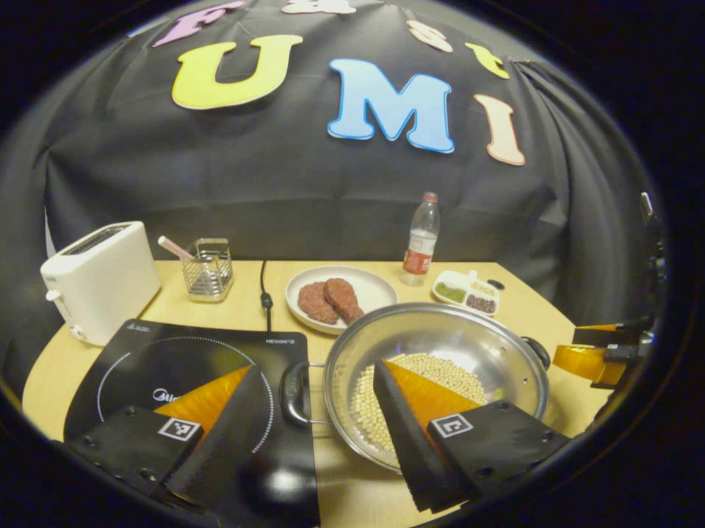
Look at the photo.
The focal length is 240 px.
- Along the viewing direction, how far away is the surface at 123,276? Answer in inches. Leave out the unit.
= 9.9
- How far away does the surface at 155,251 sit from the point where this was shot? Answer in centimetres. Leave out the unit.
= 48.1
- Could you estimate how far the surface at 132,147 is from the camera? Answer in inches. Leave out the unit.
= 12.7
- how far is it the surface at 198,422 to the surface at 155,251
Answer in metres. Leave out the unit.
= 0.646
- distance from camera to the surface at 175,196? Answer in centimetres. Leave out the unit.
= 43.8
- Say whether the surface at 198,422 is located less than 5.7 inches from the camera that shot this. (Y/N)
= Y
